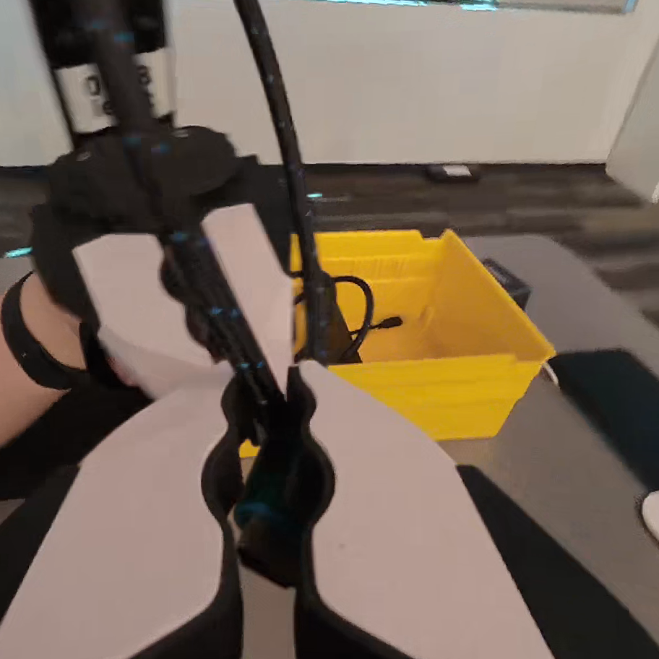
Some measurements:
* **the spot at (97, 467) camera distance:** 9 cm
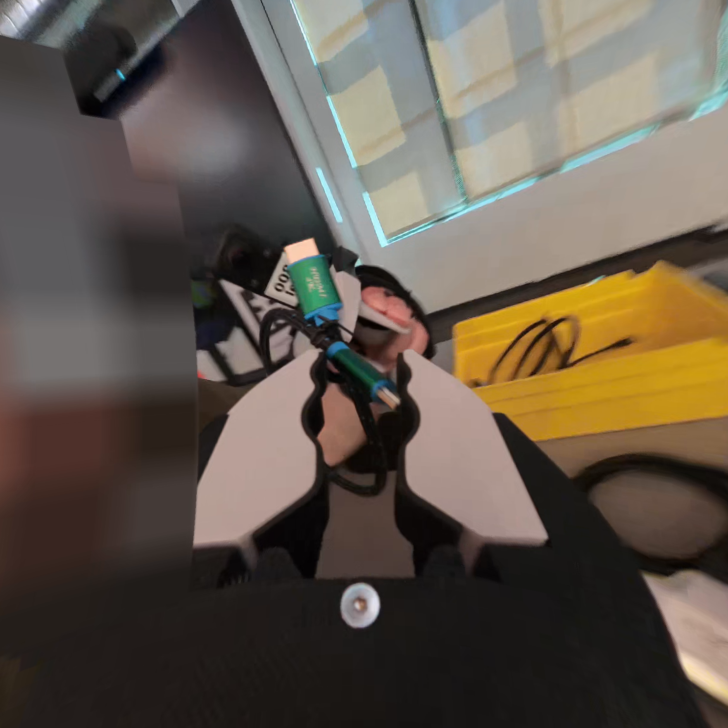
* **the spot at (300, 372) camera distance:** 11 cm
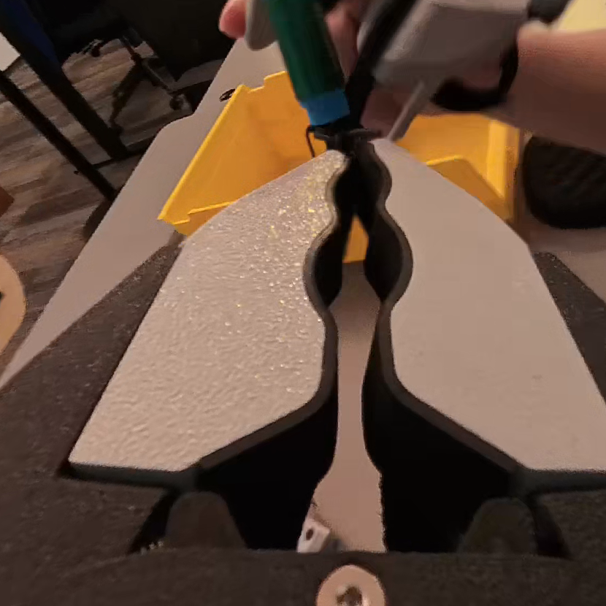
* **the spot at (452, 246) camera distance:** 9 cm
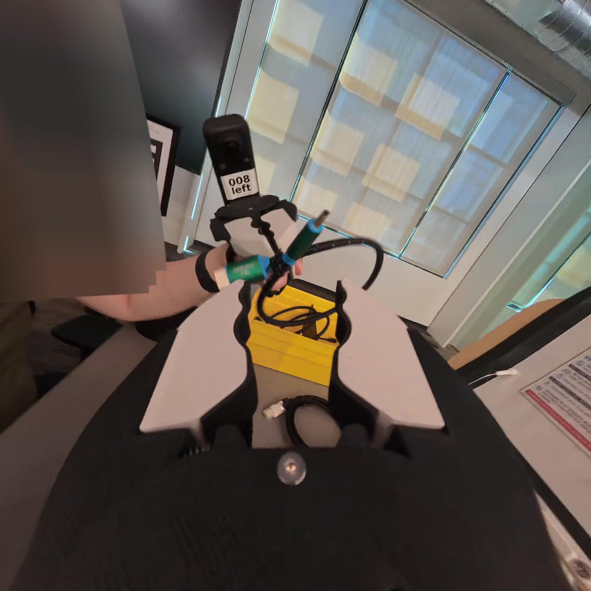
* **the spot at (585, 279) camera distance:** 343 cm
